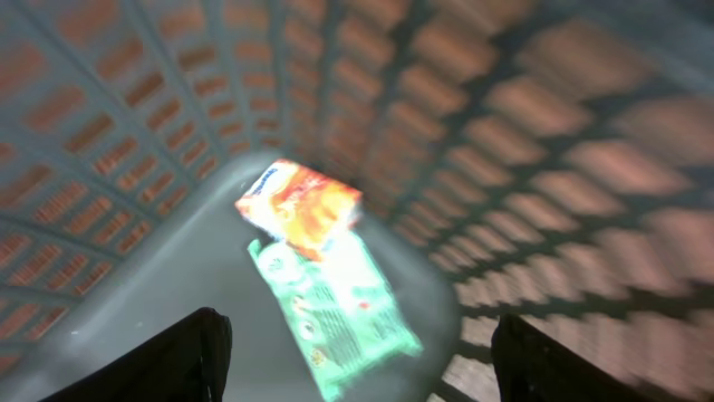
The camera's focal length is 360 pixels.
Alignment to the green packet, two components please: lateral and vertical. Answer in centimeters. 0 left / 12 down
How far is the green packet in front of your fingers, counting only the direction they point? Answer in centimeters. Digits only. 12
